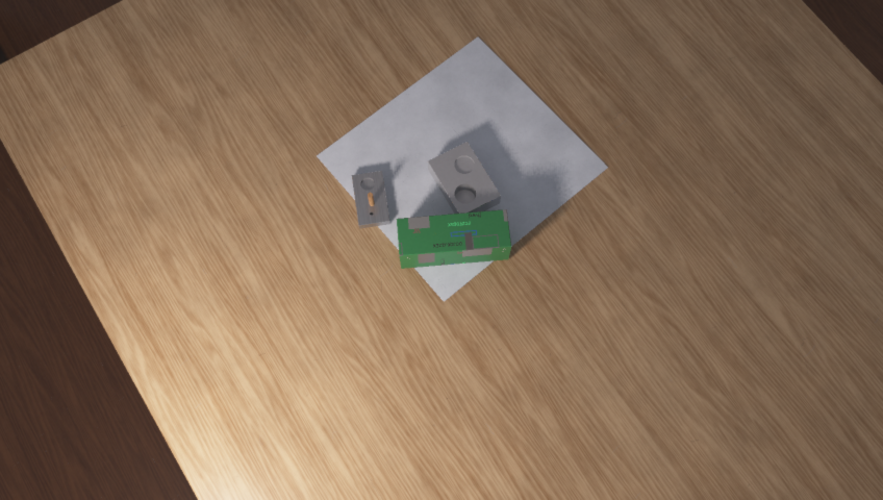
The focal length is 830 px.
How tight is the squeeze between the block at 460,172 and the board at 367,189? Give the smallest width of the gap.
roughly 6 cm

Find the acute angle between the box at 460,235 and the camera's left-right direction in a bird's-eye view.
roughly 5 deg

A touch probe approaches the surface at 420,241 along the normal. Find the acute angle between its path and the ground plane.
roughly 90 deg

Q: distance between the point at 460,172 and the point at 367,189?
roughly 12 cm

